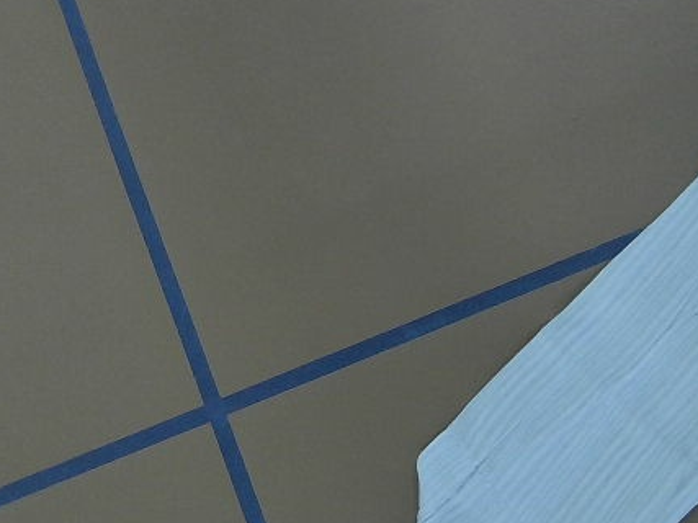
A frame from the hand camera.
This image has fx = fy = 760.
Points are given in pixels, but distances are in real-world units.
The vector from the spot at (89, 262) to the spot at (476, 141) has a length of 0.238 metres.
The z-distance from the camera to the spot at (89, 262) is 0.446 metres.
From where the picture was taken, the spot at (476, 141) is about 0.451 metres away.
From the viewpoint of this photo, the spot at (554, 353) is 0.423 metres away.
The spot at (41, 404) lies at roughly 0.430 metres from the camera.
